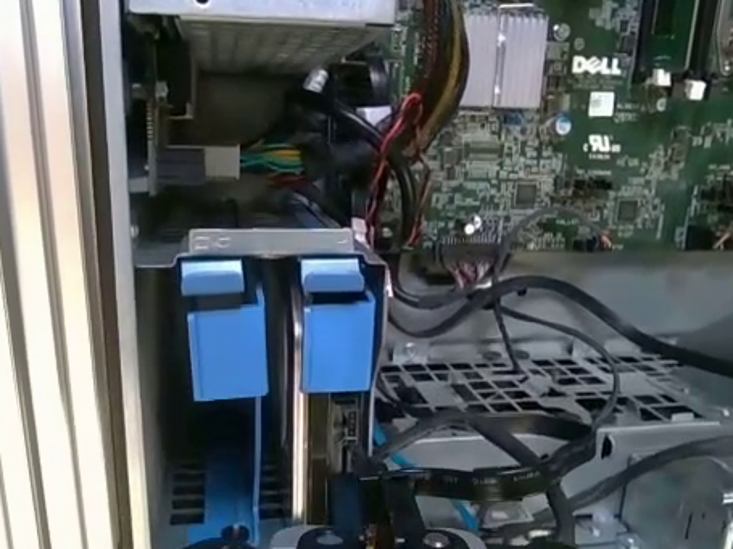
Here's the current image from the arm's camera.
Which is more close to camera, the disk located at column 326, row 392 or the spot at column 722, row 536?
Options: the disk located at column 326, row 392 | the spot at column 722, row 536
the disk located at column 326, row 392

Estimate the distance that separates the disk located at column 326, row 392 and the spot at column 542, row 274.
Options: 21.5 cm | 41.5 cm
21.5 cm

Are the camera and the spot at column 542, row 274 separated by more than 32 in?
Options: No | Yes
No

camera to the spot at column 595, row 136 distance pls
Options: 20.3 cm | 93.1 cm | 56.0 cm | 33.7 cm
33.7 cm

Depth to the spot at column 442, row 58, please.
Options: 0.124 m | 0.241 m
0.241 m

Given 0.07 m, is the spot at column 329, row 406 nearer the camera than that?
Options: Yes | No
No

